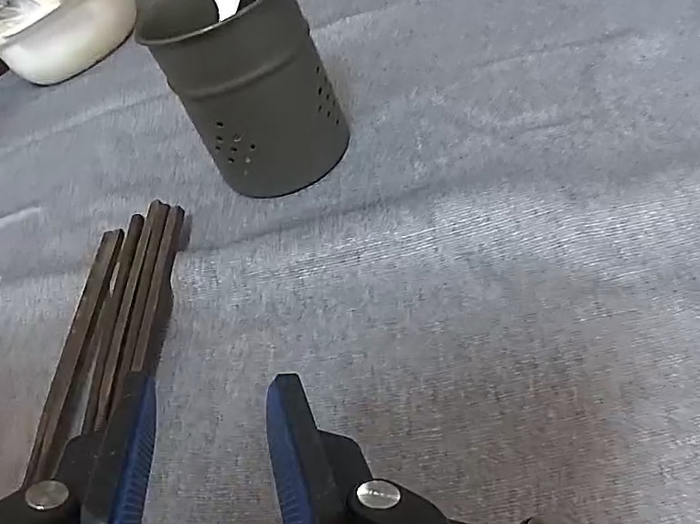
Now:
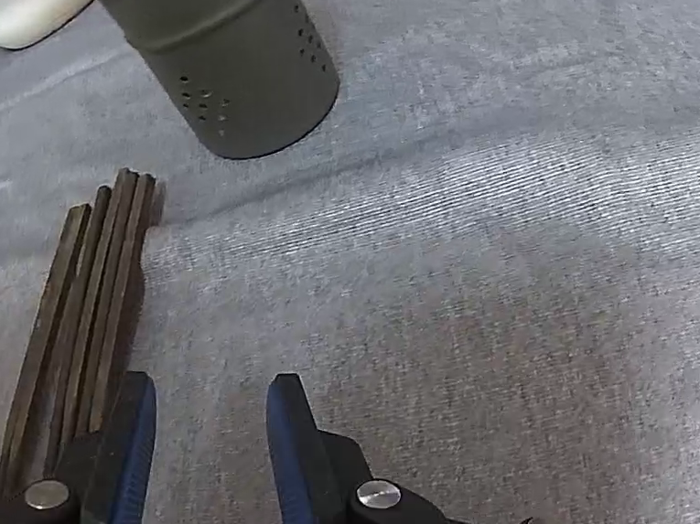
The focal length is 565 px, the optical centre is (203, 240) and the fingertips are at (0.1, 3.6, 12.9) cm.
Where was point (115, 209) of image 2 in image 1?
[148, 235]
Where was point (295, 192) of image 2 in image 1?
[308, 227]
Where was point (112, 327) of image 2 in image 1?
[143, 336]
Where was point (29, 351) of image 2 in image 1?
[63, 356]
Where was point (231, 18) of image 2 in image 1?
[263, 75]
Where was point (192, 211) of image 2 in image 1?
[217, 239]
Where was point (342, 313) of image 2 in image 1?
[346, 328]
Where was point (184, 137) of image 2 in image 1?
[209, 176]
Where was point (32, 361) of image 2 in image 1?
[66, 365]
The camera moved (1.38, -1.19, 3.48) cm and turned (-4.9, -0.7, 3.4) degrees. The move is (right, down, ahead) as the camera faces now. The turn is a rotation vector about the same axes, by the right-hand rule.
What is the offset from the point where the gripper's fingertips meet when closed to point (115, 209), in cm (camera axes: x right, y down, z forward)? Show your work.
Same point in image 1: (148, 235)
Lens distortion: small
With the camera's turn undone = (148, 235) rotated by (4.9, 0.7, -3.4) degrees = (153, 190)
Disparity in x = 153 - 115 = 38 px
Pixels from centre = 153 - 203 = -50 px
Depth = (focal length * move right - pixels from centre * move ahead) / disparity = (565 * 1.38 - (-50) * 3.48) / 38 = (779.7 - (-174)) / 38 = 953.7 / 38 = 25.1 cm
Right of the camera = (x - centre x) * depth / focal length = (115 - 203) * 25.1 / 565 = -3.9 cm
Down from the camera = (y - centre y) * depth / focal length = (209 - 240) * 25.1 / 565 = -1.4 cm
Offset = (right, down, depth) - fingertips = (-3.9, -1.4, 25.1) - (0.1, 3.6, 12.9) = (-4.0, -5.0, 12.2) cm
Between the fingers? no
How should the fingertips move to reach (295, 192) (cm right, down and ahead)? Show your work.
Same point in image 1: (308, 227)
Lens distortion: small
With the camera's turn undone = (308, 227) rotated by (4.9, 0.7, -3.4) degrees = (313, 172)
Disparity in y = 172 - 192 = -20 px
Pixels from centre = 172 - 240 = -68 px
Depth = (focal length * move down - pixels from centre * move ahead) / disparity = (565 * (-1.19) - (-68) * 3.48) / (-20) = (-672.35 - (-236.64)) / (-20) = -435.71 / (-20) = 21.8 cm
Right of the camera = (x - centre x) * depth / focal length = (295 - 203) * 21.8 / 565 = 3.5 cm
Down from the camera = (y - centre y) * depth / focal length = (192 - 240) * 21.8 / 565 = -1.9 cm
Offset = (right, down, depth) - fingertips = (3.5, -1.9, 21.8) - (0.1, 3.6, 12.9) = (3.4, -5.5, 8.9) cm
Between the fingers? no
